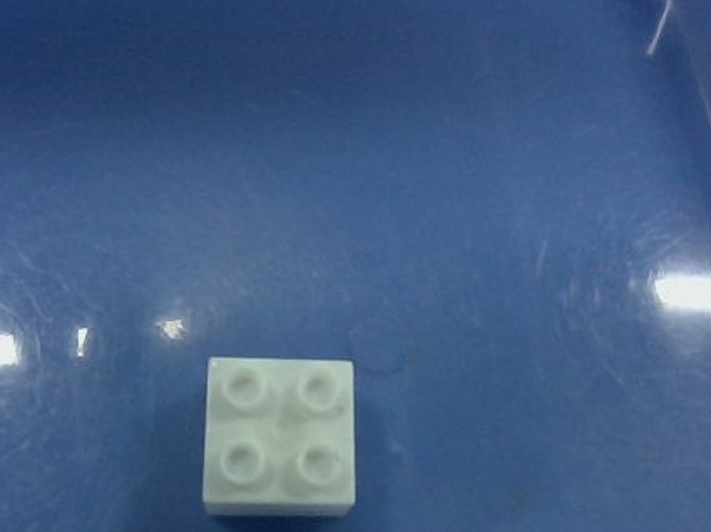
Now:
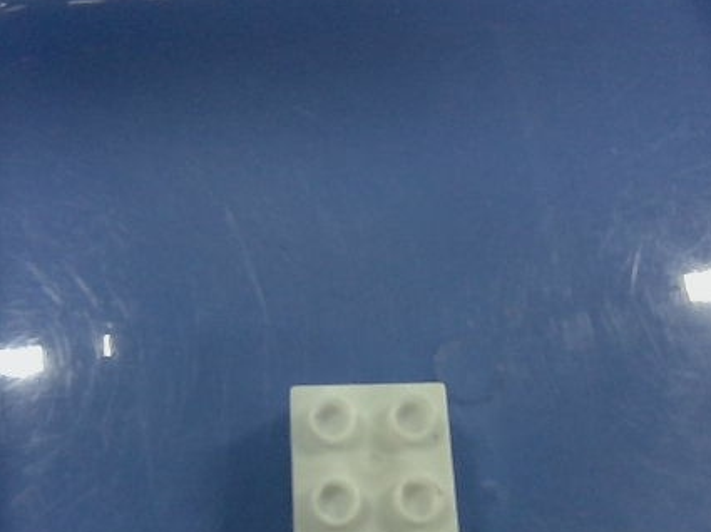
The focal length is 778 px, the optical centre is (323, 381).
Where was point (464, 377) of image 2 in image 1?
[376, 350]
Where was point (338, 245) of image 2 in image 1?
[265, 225]
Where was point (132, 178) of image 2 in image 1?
[74, 157]
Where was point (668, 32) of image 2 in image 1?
[587, 36]
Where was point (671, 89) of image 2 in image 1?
[586, 89]
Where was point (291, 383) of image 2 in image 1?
[211, 354]
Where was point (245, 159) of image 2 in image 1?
[181, 143]
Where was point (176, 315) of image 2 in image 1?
[109, 286]
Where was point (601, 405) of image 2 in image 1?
[502, 380]
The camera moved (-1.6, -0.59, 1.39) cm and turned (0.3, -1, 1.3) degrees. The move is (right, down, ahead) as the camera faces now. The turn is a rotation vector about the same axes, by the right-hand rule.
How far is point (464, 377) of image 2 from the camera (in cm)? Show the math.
Same point in image 1: (376, 350)
Lens distortion: small
Without the rotation = (376, 350) rotated by (-0.3, 1, -1.3) degrees = (389, 353)
Shift in x = 389 - 464 = -75 px
Pixels from centre = 389 - 323 = 66 px
Depth = (focal length * move right - pixels from centre * move ahead) / shift = (778 * (-1.6) - 66 * 1.39) / (-75) = (-1244.8 - 91.74) / (-75) = -1336.54 / (-75) = 17.8 cm
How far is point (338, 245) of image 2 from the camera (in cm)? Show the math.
Same point in image 1: (265, 225)
Lens distortion: small
Without the rotation = (265, 225) rotated by (-0.3, 1, -1.3) degrees = (275, 231)
Shift in x = 275 - 338 = -63 px
Pixels from centre = 275 - 323 = -48 px
Depth = (focal length * move right - pixels from centre * move ahead) / shift = (778 * (-1.6) - (-48) * 1.39) / (-63) = (-1244.8 - (-66.72)) / (-63) = -1178.08 / (-63) = 18.7 cm
